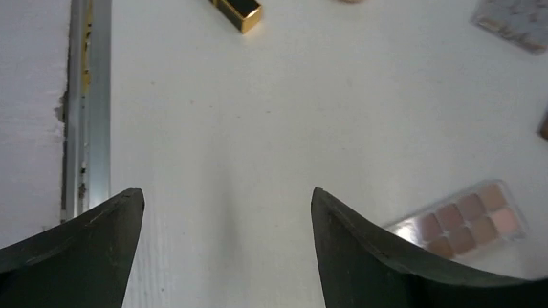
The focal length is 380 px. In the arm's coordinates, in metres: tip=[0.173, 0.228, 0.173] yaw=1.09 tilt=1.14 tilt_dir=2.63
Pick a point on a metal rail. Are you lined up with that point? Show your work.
Metal rail: at (90, 66)
Spot straight below the gripper: (220, 226)
Error right in the image ≈ -0.118 m
Error up in the image ≈ 0.139 m
Image right, in the arm's axes = (cos(yaw), sin(yaw)) = (cos(1.09), sin(1.09)) = (0.462, 0.887)
Image up, in the arm's axes = (-sin(yaw), cos(yaw)) = (-0.887, 0.462)
Move = error right × image right + error up × image up = -0.118 × (0.462, 0.887) + 0.139 × (-0.887, 0.462) = (-0.178, -0.040) m
New position = tip + move = (0.173, 0.228) + (-0.178, -0.040) = (-0.005, 0.188) m
Distance to move = √((-0.178)² + (-0.040)²) = 0.182 m
Lined up (within 0.02 m)? 0.182 ≥ 0.02, so no
